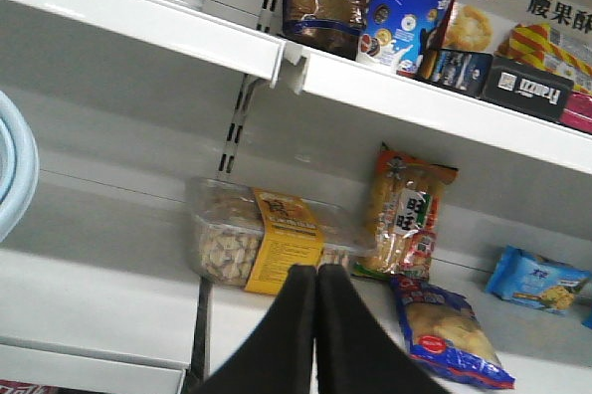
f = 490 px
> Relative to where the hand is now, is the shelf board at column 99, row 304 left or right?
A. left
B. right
A.
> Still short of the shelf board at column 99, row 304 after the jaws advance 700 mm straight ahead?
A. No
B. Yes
A.
